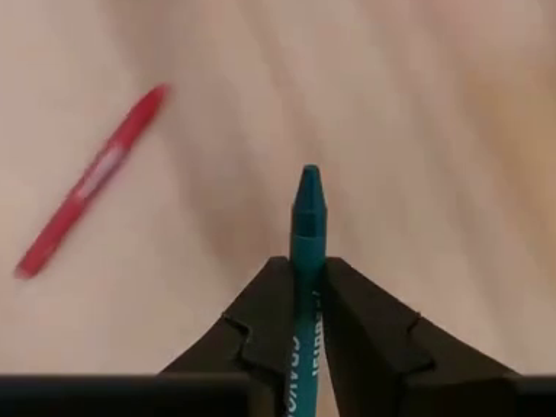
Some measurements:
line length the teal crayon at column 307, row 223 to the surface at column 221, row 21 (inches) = 4.1
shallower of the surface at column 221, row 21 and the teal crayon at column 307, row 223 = teal crayon at column 307, row 223
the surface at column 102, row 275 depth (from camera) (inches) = 7.1
